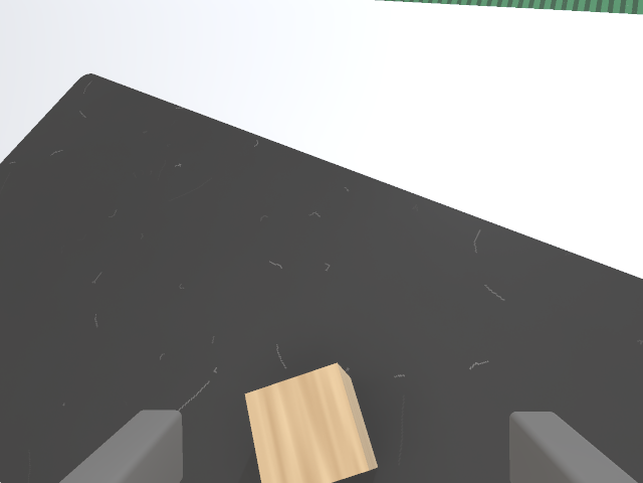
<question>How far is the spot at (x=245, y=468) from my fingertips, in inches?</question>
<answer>4.2 inches.</answer>
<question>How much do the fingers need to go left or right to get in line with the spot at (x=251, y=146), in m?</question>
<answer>0.061 meters left.</answer>
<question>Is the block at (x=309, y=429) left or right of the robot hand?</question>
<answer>Left.</answer>
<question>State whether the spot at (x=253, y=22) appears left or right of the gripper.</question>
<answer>Left.</answer>
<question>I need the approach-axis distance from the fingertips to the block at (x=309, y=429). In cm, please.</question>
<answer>4.7 centimeters.</answer>
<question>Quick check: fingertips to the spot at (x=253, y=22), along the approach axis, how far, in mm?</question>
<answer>229 millimeters.</answer>
